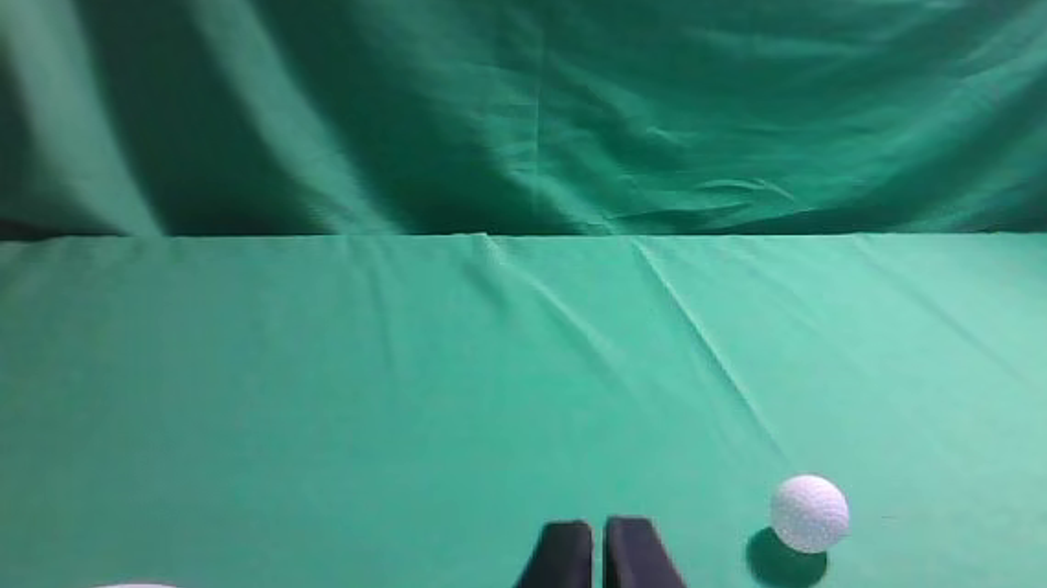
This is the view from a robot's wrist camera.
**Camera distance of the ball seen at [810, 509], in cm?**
45.9 centimeters

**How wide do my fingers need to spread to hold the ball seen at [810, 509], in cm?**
3.9 centimeters

